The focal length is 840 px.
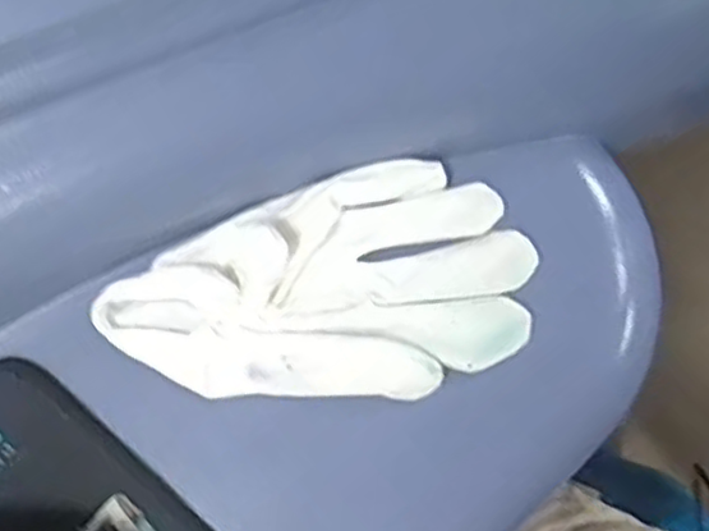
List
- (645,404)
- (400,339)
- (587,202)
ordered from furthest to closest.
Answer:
(645,404) → (587,202) → (400,339)

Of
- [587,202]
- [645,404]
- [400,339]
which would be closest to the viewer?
[400,339]

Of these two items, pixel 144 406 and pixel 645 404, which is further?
pixel 645 404

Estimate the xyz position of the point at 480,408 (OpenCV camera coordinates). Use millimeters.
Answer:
(49, 55, 321)

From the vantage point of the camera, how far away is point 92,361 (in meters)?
0.320

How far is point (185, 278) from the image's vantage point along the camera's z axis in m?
0.316

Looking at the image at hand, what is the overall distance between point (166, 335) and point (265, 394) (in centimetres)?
4.3

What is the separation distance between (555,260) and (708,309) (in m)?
0.893

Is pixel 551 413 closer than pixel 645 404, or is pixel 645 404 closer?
pixel 551 413

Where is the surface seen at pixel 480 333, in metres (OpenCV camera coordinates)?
(0.048, 0.026, 0.318)

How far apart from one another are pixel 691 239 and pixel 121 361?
1000 millimetres

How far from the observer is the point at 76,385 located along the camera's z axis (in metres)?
0.320

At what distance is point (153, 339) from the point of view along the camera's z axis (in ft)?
1.043

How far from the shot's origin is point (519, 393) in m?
0.324

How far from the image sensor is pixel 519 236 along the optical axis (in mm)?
327

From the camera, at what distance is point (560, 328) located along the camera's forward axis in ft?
1.075

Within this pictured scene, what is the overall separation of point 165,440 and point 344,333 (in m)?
0.078

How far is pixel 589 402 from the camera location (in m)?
0.333

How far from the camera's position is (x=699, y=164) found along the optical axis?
1132mm

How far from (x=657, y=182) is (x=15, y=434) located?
40.14 inches

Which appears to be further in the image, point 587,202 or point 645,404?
point 645,404

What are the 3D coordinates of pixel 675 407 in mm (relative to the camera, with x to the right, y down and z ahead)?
(423, 187, 1095)

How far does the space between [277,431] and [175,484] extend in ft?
0.139
